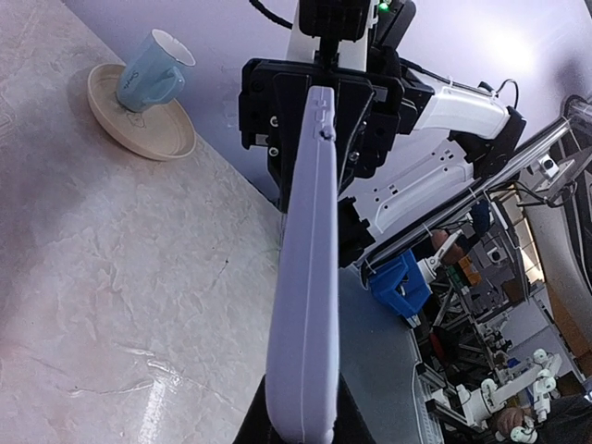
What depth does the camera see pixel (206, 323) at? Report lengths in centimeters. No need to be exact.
The depth of pixel (206, 323) is 33 cm.
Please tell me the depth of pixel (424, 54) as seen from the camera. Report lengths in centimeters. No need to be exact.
Pixel (424, 54) sits 56 cm from the camera.
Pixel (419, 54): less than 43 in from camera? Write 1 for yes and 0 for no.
1
